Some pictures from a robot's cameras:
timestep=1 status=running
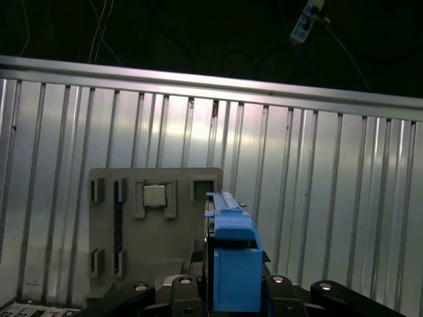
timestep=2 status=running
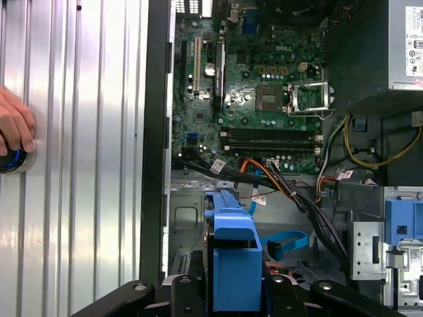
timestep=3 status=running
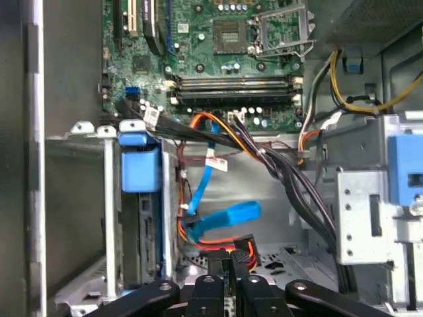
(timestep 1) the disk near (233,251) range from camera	11 cm
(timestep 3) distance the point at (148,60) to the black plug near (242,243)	25 cm
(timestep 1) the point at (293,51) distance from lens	127 cm
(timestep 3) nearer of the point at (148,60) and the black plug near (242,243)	The black plug near (242,243)
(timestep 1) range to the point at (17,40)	128 cm
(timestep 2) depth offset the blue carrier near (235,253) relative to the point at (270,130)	-30 cm
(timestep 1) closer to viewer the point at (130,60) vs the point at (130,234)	The point at (130,234)
